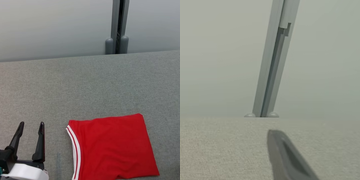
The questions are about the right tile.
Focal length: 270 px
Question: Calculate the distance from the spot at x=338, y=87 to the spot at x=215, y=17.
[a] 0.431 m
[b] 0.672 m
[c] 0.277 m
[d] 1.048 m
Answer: [a]

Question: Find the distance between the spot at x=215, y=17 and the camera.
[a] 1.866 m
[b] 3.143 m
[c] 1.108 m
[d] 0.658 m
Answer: [d]

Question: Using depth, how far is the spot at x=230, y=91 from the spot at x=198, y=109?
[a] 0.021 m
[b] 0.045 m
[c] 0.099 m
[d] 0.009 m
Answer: [c]

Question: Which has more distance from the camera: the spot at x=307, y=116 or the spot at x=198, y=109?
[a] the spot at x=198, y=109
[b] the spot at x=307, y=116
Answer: [b]

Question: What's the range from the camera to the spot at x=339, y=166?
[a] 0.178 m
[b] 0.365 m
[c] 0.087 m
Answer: [b]

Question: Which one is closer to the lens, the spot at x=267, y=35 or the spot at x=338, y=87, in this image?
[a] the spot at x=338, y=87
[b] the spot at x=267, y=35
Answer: [b]

